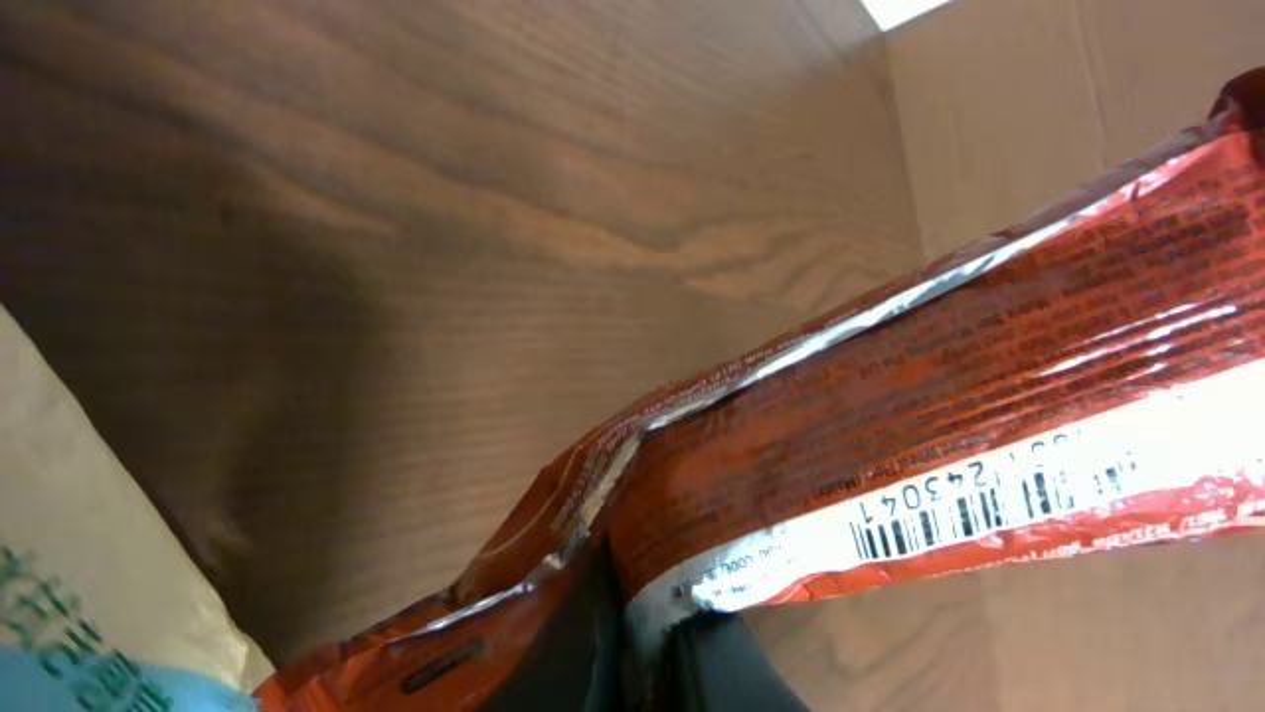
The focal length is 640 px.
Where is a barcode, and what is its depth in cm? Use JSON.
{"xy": [1016, 487], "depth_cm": 6.6}
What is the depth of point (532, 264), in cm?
21.0
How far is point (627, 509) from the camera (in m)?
0.084
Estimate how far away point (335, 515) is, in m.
0.146
